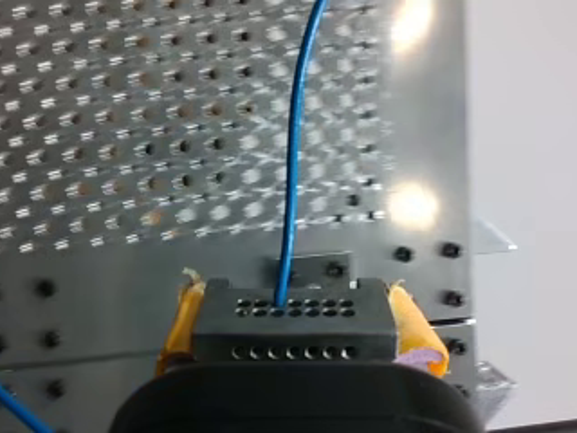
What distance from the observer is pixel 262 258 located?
32.5 centimetres

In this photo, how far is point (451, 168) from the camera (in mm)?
331

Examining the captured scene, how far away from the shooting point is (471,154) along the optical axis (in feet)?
1.101

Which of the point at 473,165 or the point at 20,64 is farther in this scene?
the point at 473,165

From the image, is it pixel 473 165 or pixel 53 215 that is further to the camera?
pixel 473 165

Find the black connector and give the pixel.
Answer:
(294, 320)

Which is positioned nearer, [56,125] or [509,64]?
[56,125]

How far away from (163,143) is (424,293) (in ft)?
0.595

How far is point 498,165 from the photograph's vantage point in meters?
0.338

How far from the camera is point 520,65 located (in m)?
0.334

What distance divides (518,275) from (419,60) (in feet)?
0.487

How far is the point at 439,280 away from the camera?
1.094 ft

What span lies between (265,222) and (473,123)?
0.461 feet

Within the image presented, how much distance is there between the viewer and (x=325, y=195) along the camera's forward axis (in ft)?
1.069

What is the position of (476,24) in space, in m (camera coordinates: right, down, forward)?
(0.113, -0.115, 0.330)

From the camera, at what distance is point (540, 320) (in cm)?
35.0

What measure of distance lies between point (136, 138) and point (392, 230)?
0.161 meters

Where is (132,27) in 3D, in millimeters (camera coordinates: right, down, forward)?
(-89, -107, 312)
